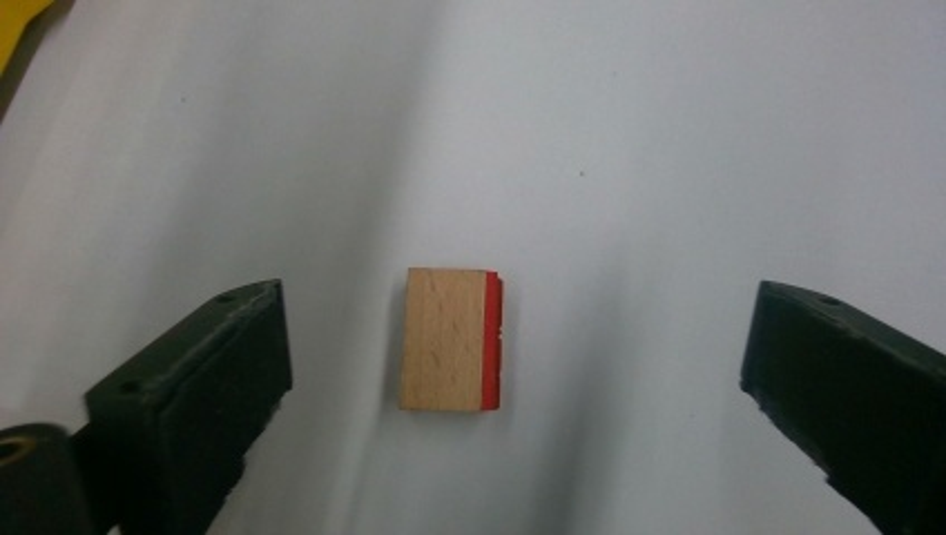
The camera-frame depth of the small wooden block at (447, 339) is 12.3 centimetres.
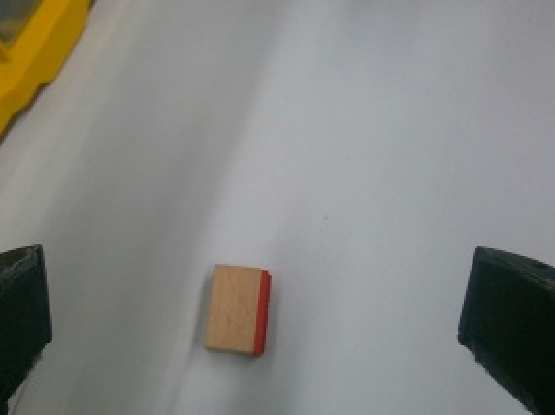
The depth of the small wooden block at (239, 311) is 17.7 centimetres.
